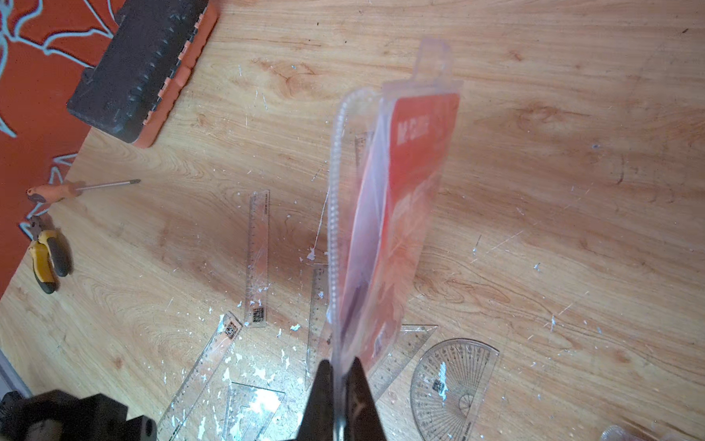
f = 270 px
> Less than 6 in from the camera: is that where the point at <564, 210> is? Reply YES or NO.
NO
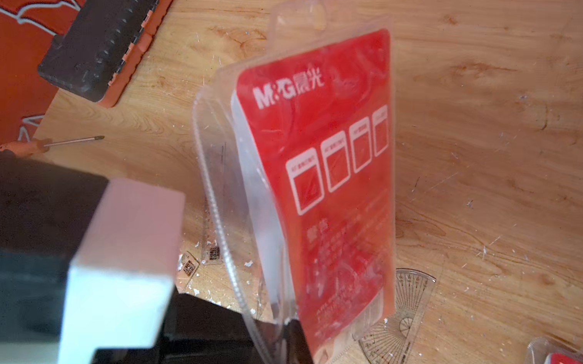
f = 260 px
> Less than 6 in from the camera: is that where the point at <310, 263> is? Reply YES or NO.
YES
